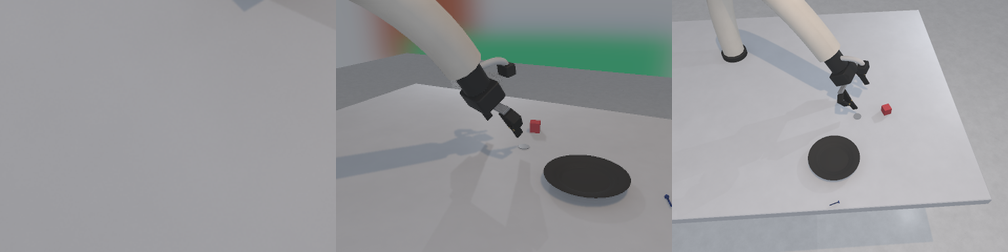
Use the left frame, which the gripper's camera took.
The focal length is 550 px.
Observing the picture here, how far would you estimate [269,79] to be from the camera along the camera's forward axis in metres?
0.14

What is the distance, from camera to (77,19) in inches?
6.18

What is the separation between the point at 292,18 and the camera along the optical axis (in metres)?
0.15

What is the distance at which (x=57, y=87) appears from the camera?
0.15 metres

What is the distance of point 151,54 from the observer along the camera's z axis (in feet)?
0.50

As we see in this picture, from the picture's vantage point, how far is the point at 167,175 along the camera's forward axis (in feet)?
0.47

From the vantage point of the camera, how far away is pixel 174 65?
0.15 meters
